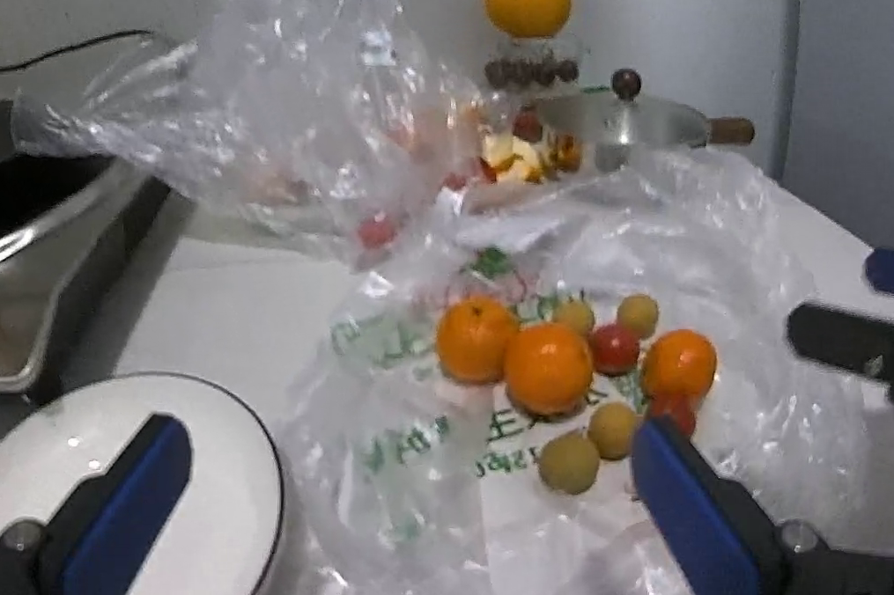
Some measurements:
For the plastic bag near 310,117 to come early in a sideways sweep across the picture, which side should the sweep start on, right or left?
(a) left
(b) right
a
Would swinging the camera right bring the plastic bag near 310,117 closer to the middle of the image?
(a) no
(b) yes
a
